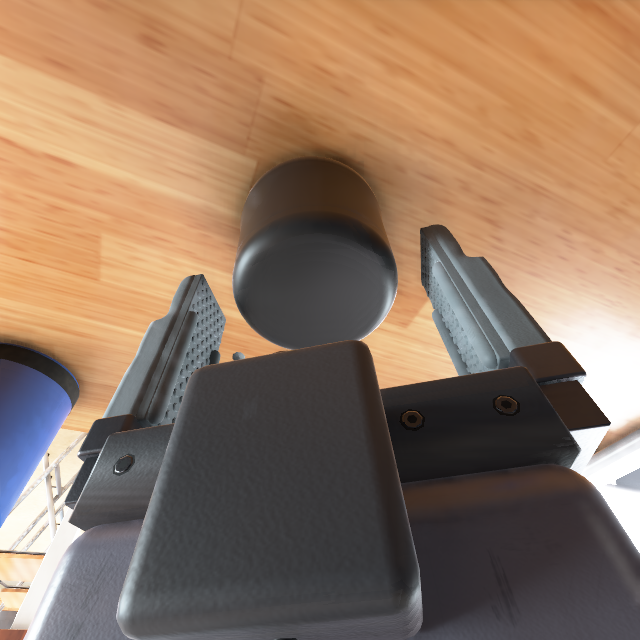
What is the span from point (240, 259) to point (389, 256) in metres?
0.057

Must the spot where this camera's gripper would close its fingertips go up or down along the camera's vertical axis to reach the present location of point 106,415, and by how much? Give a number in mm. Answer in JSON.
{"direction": "down", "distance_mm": 47}

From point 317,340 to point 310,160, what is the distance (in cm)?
8.3

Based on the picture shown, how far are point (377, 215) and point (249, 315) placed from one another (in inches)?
2.77

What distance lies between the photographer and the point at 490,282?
108 millimetres

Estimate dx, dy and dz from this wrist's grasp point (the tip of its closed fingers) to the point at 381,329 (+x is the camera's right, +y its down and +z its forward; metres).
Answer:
(0.045, 0.026, 0.083)

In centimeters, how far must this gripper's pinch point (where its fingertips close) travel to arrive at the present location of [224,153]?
7.3

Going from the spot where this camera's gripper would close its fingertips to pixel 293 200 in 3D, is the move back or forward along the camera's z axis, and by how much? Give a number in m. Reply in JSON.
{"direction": "back", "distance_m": 0.026}

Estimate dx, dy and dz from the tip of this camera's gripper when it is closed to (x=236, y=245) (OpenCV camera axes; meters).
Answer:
(-0.045, -0.022, 0.037)

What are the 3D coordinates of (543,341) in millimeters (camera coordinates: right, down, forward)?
(56, 5, 86)

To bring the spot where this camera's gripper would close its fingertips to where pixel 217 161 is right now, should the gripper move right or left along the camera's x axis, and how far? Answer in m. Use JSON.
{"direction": "left", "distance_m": 0.047}

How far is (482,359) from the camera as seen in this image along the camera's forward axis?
90 mm

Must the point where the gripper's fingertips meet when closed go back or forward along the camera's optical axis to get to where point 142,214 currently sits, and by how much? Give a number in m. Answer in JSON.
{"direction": "forward", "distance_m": 0.023}

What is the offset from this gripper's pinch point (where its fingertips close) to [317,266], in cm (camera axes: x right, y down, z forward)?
(0.1, -0.1, -2.8)

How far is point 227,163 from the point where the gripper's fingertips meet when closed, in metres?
0.071

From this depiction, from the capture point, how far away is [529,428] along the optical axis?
0.201 feet

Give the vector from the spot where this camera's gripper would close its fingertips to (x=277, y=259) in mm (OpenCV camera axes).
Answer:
(-13, -3, -30)

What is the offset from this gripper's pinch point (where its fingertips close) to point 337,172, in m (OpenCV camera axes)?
(0.010, -0.048, 0.000)

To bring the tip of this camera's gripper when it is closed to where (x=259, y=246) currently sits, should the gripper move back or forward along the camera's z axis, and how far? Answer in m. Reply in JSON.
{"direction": "back", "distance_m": 0.032}

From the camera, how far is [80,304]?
215 mm
